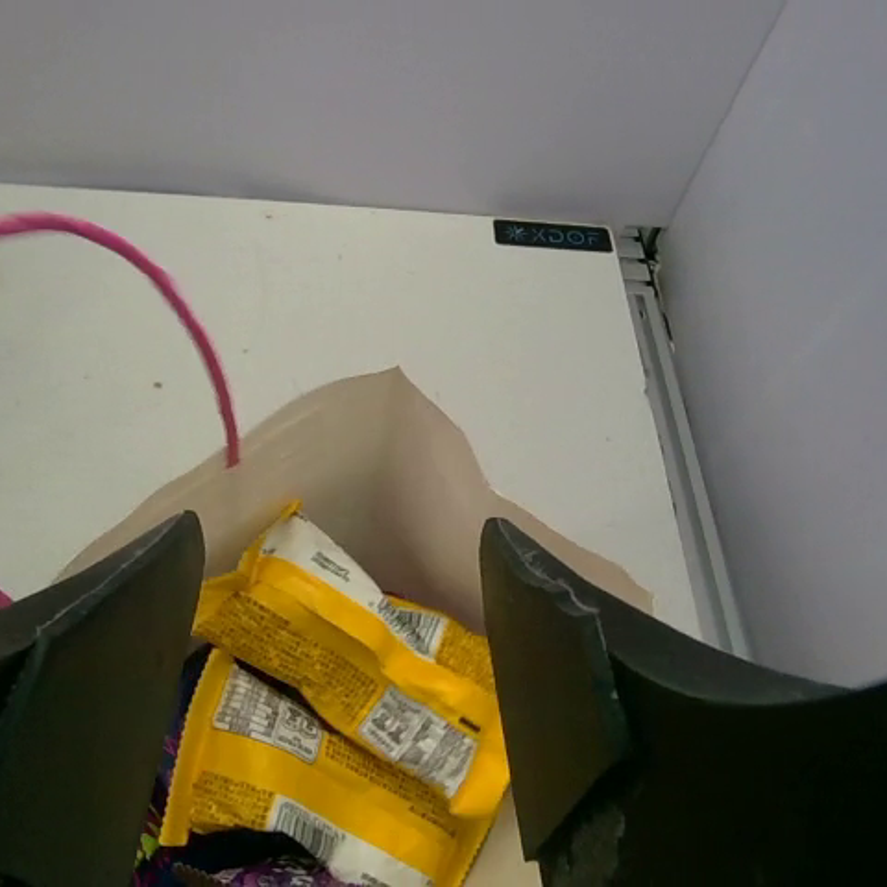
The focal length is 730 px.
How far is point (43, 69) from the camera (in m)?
0.581
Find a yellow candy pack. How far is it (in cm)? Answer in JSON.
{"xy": [400, 679], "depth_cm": 25.9}
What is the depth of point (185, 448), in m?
0.530
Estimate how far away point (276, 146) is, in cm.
63.7
